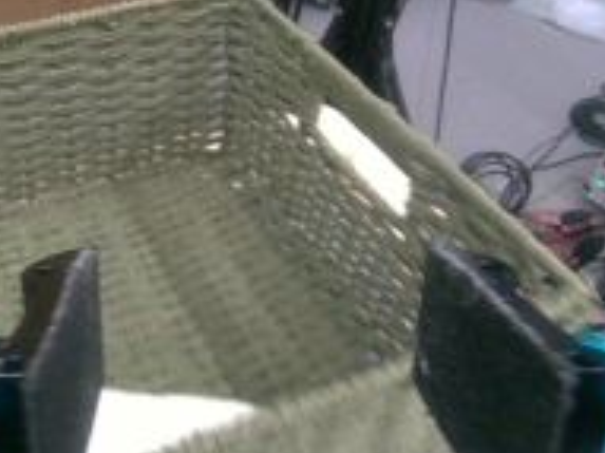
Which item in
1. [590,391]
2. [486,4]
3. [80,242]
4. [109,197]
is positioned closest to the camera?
[590,391]

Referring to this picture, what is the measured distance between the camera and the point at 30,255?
0.37 m

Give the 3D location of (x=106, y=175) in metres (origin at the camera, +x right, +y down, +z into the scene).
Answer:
(-0.124, -0.032, 0.425)

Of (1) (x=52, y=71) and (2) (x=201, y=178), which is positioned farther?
(2) (x=201, y=178)

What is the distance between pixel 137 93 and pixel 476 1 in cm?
207.0

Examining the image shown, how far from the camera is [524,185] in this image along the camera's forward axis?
59.14 inches

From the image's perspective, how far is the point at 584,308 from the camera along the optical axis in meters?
0.25

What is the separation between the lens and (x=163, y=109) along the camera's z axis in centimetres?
41.5

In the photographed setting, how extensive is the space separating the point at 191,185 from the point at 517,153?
1.43 m

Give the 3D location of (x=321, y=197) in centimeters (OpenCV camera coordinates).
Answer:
(0.9, -1.5, 38.3)

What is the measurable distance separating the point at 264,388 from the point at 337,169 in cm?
11.8

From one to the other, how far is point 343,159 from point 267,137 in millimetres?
69

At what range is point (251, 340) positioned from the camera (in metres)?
0.35

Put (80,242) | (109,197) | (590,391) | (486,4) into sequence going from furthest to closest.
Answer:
(486,4)
(109,197)
(80,242)
(590,391)

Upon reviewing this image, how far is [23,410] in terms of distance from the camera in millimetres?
70

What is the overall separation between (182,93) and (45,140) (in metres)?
0.09

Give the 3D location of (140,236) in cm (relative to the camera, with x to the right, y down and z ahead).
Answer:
(-9.5, 0.5, 39.7)

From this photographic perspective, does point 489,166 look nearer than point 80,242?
No

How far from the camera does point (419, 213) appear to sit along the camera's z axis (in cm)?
30.8

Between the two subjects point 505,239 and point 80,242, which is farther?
point 80,242

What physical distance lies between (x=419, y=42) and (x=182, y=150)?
173.9 cm

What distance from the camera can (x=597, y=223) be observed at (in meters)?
1.47

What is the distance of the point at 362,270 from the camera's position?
0.36 meters
